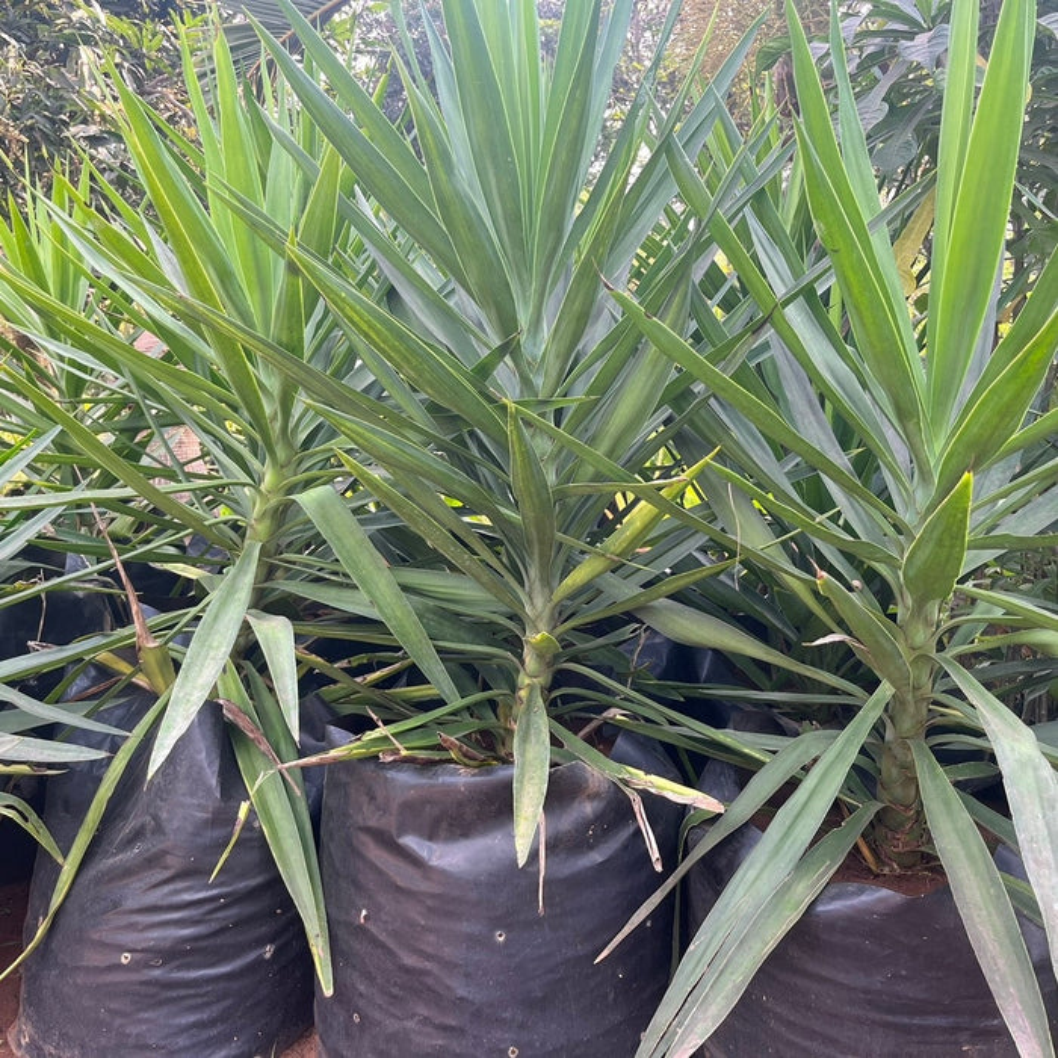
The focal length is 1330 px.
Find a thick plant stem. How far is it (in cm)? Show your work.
Location: (900, 759)
Edges: (894, 868), (921, 614)
Span in the image = √((921 − 894)² + (868 − 614)²) = 255 px
Physical span ≈ 27.0 cm
Distance = focal length × physical span ÷ span in the image = 1330 × 27.0 ÷ 255 = 140.8 cm
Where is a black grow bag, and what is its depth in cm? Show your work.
Location: (485, 916)
Edges: (328, 910), (670, 916)
Span in the image = √((670 − 328)² + (916 − 910)²) = 342 px
Physical span ≈ 37.1 cm
Distance = focal length × physical span ÷ span in the image = 1330 × 37.1 ÷ 342 = 144.3 cm
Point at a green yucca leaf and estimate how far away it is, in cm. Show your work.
Location: (859, 257)
Edges: (789, 15), (922, 454)
Span in the image = √((922 − 789)² + (454 − 15)²) = 459 px
Physical span ≈ 41.0 cm
Distance = focal length × physical span ÷ span in the image = 1330 × 41.0 ÷ 459 = 118.8 cm
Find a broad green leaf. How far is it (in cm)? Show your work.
Location: (757, 897)
Edges: (661, 1054), (887, 688)
Span in the image = √((887 − 661)² + (1054 − 688)²) = 430 px
Physical span ≈ 39.9 cm
Distance = focal length × physical span ÷ span in the image = 1330 × 39.9 ÷ 430 = 123.4 cm
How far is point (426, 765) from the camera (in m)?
1.502
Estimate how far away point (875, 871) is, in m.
1.440
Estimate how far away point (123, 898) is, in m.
1.534
